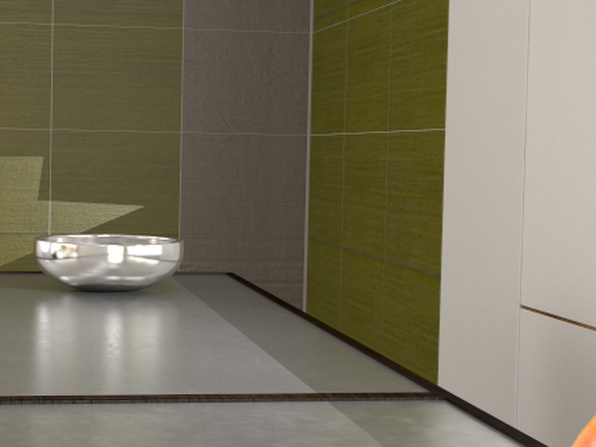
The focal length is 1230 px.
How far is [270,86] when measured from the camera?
4984mm

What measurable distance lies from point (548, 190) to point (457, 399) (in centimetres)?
148

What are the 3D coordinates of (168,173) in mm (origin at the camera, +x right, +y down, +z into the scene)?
(-523, -200, 4909)

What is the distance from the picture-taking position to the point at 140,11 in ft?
15.9

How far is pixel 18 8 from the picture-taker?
4732 mm

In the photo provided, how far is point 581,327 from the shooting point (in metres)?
2.71

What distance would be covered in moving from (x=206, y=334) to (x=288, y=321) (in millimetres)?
217

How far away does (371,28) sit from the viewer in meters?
4.22

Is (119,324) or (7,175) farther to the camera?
(7,175)

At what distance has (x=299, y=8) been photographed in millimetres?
4995

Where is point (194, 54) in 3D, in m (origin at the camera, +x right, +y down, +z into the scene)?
(-0.42, -0.68, 4.90)

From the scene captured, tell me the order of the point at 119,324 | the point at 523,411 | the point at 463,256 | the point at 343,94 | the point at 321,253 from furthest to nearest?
the point at 321,253
the point at 343,94
the point at 463,256
the point at 523,411
the point at 119,324

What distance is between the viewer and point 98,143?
15.9 ft

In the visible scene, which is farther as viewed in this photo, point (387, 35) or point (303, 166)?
point (303, 166)

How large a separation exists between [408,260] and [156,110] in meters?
1.51

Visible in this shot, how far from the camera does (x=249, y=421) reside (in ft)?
4.35

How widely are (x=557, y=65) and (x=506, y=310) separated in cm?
63

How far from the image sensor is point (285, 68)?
5.00 meters

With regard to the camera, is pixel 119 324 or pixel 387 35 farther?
pixel 387 35

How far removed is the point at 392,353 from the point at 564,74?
4.64 ft

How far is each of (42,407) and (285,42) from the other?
3760 millimetres

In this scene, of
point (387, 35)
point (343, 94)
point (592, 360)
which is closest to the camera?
point (592, 360)

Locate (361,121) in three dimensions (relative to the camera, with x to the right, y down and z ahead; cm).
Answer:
(22, -36, 432)
